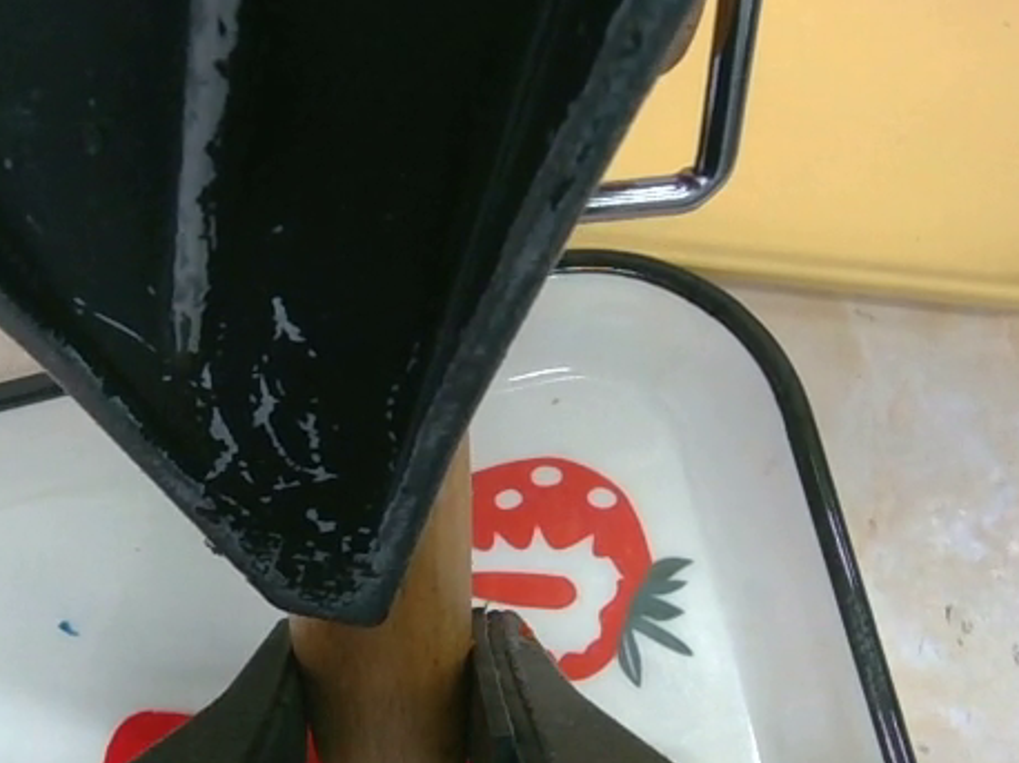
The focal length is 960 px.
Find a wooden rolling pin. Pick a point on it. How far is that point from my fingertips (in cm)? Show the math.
Where the fingertips would meet: pixel (405, 637), depth ≈ 14.9 cm
Wooden rolling pin: pixel (386, 701), depth ≈ 12.6 cm
Ahead = object depth - fingertip depth = 12.6 - 14.9 = -2.3 cm
Right of the fingertips ≈ -0.3 cm
Down from the fingertips ≈ 0.6 cm
Total distance = sqrt(ahead^2 + right^2 + down^2) = sqrt((-2.3)^2 + (-0.3)^2 + 0.6^2) = 2.4 cm
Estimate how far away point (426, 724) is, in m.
0.131
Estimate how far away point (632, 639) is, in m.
0.193
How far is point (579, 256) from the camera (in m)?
0.207
